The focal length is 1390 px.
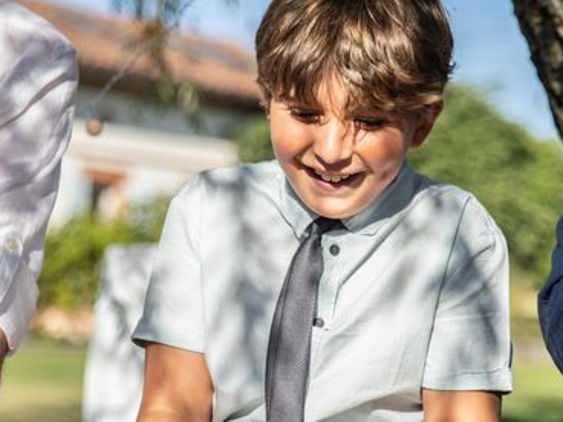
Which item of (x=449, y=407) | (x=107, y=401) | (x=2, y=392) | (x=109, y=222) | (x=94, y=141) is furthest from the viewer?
(x=94, y=141)

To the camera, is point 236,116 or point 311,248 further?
point 236,116

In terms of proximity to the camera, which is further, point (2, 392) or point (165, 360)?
point (2, 392)

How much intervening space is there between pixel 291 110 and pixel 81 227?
22.8 metres

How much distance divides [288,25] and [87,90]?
26784 mm

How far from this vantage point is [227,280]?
8.56 ft

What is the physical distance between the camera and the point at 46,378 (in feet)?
51.5

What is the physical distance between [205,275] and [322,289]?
228 mm

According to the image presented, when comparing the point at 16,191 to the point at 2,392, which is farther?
the point at 2,392

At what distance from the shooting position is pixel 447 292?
102 inches

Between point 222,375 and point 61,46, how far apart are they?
0.74 m

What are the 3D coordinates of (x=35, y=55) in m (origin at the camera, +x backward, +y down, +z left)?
(-2.73, -0.30, 0.48)

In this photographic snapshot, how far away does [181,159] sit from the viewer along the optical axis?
32250mm

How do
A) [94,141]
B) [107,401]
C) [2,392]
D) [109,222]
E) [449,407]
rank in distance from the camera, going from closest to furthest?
[449,407] → [107,401] → [2,392] → [109,222] → [94,141]

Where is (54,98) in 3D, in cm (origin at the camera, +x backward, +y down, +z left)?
(-273, -22, 45)

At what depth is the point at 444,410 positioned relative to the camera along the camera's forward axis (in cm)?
249

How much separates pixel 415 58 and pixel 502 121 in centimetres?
1919

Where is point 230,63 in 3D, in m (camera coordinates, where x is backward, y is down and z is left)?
(-36.89, -3.91, 1.36)

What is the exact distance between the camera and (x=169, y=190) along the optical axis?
27.9 metres

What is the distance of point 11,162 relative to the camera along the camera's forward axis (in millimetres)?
2652

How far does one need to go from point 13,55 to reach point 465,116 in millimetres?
18356

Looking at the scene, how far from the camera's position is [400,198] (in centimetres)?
265

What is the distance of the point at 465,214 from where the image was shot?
265cm
